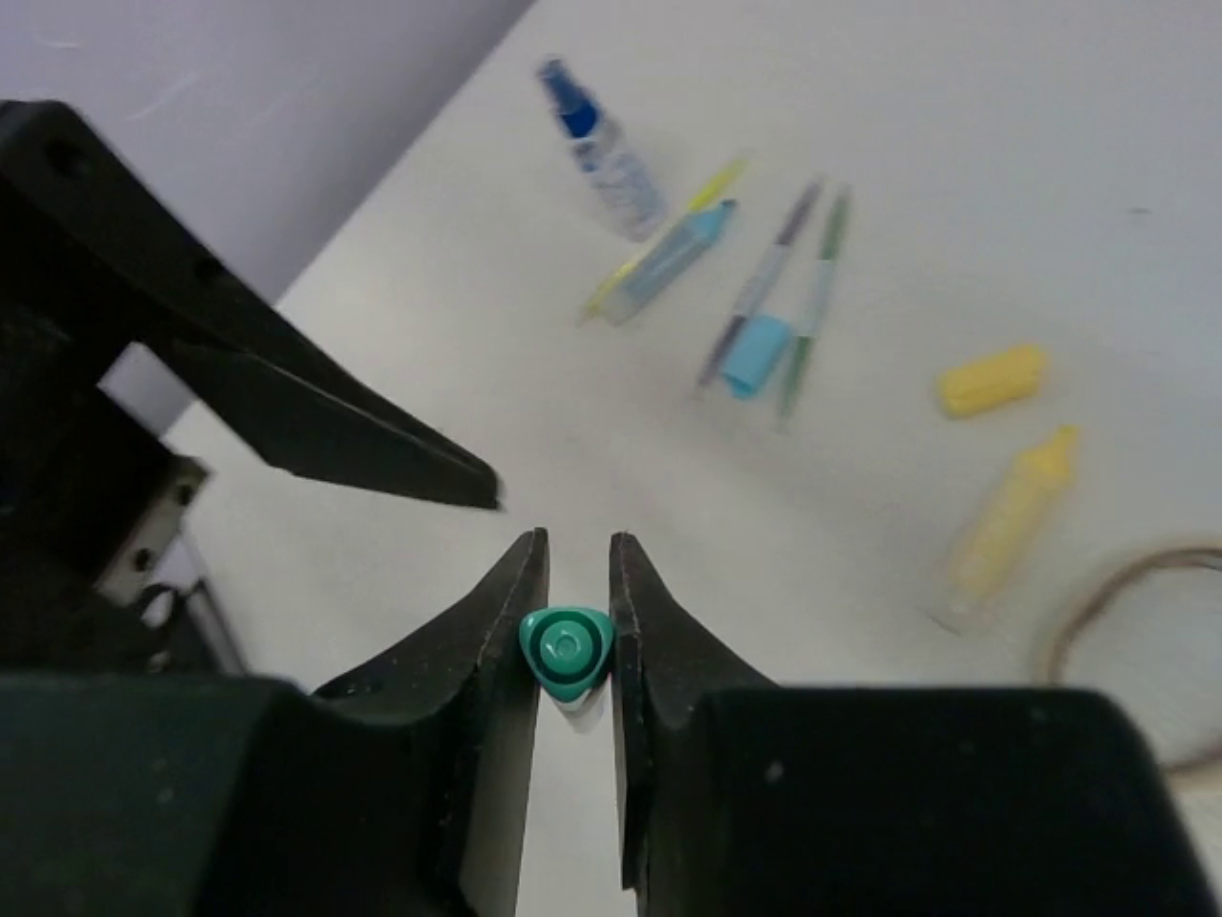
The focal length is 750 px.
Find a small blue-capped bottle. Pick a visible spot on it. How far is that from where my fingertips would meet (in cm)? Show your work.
Where the fingertips would meet: at (580, 552), depth ≈ 14.9 cm
Small blue-capped bottle: at (617, 172), depth ≈ 43.0 cm
Ahead = object depth - fingertip depth = 43.0 - 14.9 = 28.1 cm
Right of the fingertips ≈ 1.0 cm
Down from the fingertips ≈ -18.7 cm
Straight-line distance = √(ahead² + right² + down²) = √(28.1² + 1.0² + (-18.7)²) = 33.8 cm
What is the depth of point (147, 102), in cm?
54.4
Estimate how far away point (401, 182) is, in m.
0.625
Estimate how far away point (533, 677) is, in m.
0.112
